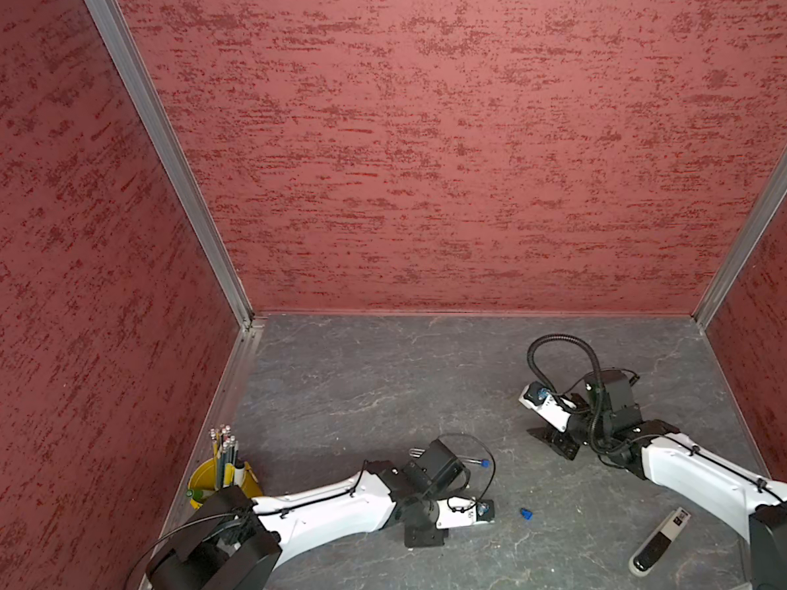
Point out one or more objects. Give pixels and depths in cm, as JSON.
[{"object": "pens in cup", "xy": [225, 445], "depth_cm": 80.2}]
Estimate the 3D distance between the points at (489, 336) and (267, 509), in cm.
79.5
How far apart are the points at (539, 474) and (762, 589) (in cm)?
50.1
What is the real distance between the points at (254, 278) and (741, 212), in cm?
113.2
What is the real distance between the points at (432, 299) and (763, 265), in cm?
75.4
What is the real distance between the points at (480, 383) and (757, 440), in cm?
62.7
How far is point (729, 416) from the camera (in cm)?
105.8
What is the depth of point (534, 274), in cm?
115.4
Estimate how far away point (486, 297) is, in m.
1.226
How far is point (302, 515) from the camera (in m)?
0.504
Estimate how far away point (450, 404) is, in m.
1.060
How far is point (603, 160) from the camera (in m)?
0.937
